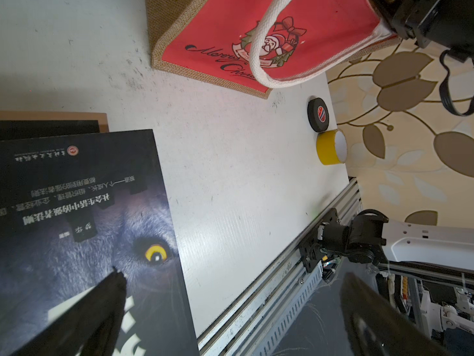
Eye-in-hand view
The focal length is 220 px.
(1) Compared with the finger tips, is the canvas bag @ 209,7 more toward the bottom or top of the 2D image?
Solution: Top
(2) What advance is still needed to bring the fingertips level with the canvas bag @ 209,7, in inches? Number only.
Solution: 8.0
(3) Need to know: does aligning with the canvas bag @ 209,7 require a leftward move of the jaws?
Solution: Yes
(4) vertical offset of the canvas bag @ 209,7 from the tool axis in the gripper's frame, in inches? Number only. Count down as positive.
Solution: -4.7
